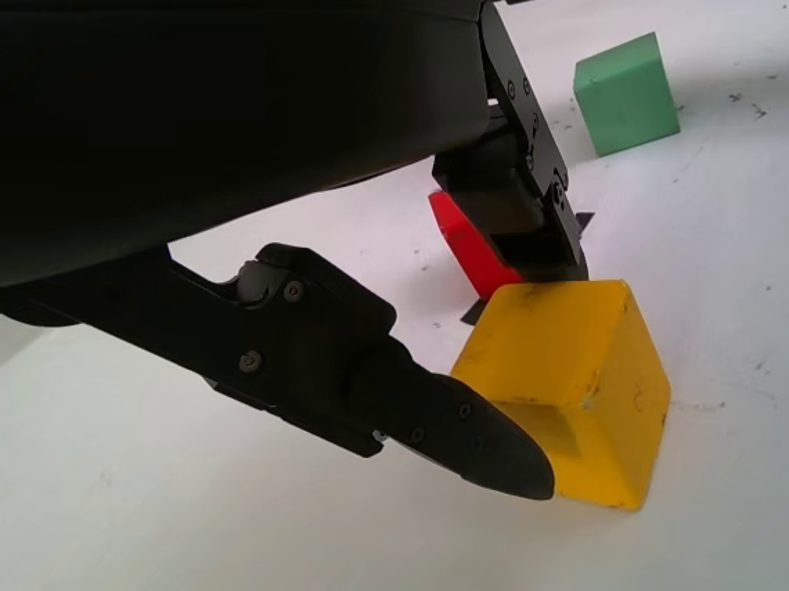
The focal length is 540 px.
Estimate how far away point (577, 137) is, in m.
0.33
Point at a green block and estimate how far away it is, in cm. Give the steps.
Pixel: (623, 92)
Edge pixels: (580, 109), (667, 81)
Size in the image = √((667 − 580)² + (109 − 81)²) = 91 px
True size ≈ 4.5 cm
Depth = focal length × true size / size in the image = 540 × 4.5 / 91 = 26.7 cm
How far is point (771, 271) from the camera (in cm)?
19.7
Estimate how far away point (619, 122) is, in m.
0.29
